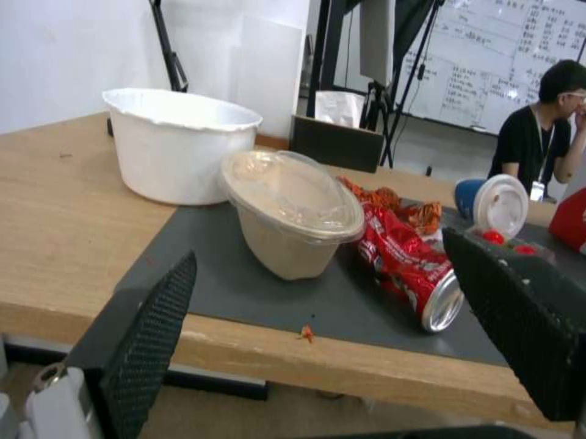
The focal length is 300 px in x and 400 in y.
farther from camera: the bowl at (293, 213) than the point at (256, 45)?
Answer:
No
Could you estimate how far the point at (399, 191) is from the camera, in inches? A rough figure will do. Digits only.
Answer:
27
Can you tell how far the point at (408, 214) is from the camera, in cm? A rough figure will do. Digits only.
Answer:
50
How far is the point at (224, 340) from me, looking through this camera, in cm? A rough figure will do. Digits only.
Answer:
24
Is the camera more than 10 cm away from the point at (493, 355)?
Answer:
Yes
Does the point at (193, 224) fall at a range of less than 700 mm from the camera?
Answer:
Yes
